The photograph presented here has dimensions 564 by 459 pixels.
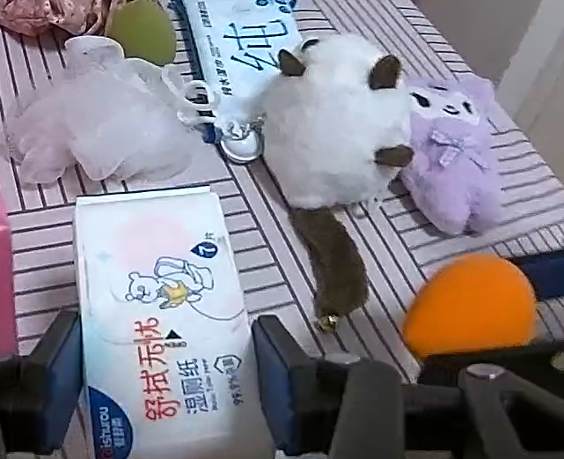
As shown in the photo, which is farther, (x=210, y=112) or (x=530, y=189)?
(x=530, y=189)

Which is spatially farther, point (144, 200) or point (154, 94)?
point (154, 94)

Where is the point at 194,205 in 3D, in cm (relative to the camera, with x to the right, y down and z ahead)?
(-2.4, -0.7, 17.9)

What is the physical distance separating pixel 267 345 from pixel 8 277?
72 millimetres

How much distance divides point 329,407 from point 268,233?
20.6 centimetres

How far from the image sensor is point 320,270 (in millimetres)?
307

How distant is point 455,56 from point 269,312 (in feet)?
0.908

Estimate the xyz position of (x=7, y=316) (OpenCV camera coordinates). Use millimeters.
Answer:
(-78, 26, 177)

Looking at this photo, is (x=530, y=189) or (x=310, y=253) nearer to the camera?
(x=310, y=253)

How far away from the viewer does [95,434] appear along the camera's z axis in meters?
0.138

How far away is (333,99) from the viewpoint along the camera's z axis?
0.947 feet

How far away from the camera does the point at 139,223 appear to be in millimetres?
171

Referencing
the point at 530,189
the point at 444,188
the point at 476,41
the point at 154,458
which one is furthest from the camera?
the point at 476,41

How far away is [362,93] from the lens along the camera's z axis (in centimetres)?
28.9

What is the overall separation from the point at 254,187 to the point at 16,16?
0.546ft

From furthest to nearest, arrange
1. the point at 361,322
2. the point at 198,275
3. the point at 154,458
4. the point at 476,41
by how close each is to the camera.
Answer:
the point at 476,41 → the point at 361,322 → the point at 198,275 → the point at 154,458

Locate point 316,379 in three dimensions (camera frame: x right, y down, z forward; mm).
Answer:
(7, 28, 120)

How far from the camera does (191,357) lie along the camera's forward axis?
15.0 centimetres

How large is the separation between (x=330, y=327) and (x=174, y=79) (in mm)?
145

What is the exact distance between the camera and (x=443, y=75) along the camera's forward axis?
44.5cm

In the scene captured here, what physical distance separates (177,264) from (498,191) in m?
0.227

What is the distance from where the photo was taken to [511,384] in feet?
0.333

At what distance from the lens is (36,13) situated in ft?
1.061
